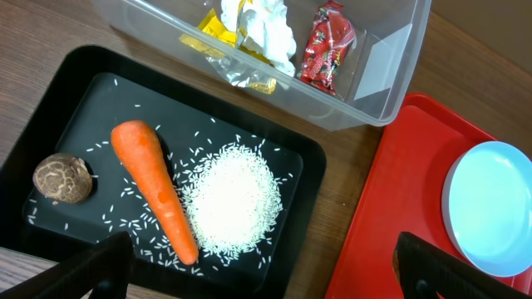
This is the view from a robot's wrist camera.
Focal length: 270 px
- What is the separation between the fingertips and the bowl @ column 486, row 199 (centimetres)? Leave out the unit.
= 43.5
- What is the separation between the fingertips and the red wrapper (centimetres)? Leave out the unit.
= 29.0
- What is the separation between the fingertips and the carrot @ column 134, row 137 (centimetres)? Leave out the unit.
= 19.6
